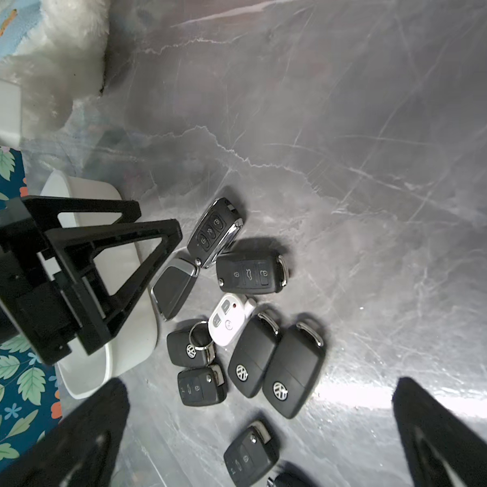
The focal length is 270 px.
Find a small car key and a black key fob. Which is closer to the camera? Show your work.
Small car key: pixel (249, 272), depth ~ 21.6 cm
Black key fob: pixel (298, 356), depth ~ 19.5 cm
Depths: 19.5 < 21.6
Closer: black key fob
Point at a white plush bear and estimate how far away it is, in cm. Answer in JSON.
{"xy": [44, 37], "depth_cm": 29.9}
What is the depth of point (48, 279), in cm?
15.2
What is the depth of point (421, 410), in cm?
7.8
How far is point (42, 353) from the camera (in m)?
0.139
